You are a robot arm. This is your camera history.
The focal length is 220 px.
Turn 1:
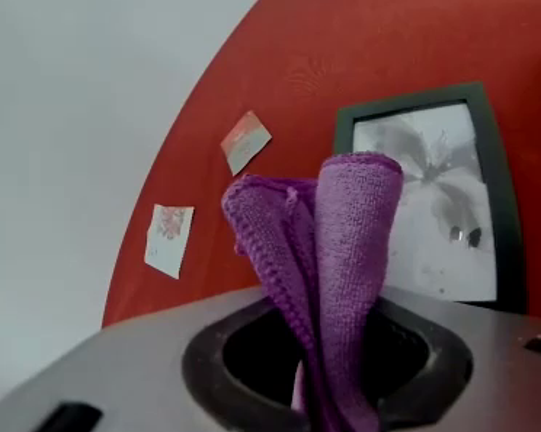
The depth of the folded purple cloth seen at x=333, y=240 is 3.4 in.
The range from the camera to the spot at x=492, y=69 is 3.5 in.
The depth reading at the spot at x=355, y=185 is 3.4 in.
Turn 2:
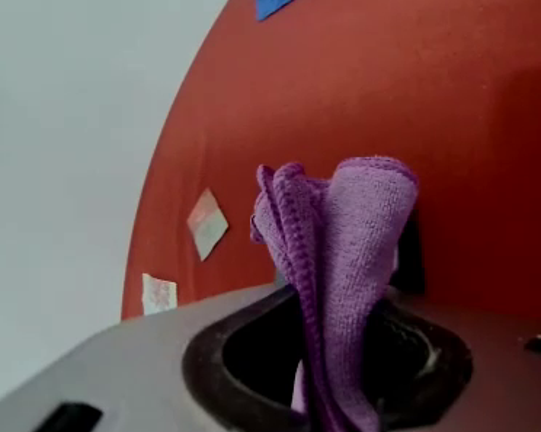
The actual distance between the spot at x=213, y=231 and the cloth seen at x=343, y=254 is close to 8.5 in.
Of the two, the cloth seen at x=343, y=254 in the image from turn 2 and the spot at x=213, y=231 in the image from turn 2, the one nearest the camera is the cloth seen at x=343, y=254 in the image from turn 2.
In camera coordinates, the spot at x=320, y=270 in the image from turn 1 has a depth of 3.5 in.
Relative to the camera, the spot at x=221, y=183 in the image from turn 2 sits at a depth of 11.1 in.
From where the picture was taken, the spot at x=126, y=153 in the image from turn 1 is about 15.6 in away.
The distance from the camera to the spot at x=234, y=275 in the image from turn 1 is 8.0 in.
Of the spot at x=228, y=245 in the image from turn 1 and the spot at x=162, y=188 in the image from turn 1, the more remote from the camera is the spot at x=162, y=188 in the image from turn 1.
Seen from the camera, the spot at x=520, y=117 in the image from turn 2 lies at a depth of 3.2 in.
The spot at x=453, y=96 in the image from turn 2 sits 4.6 in from the camera.
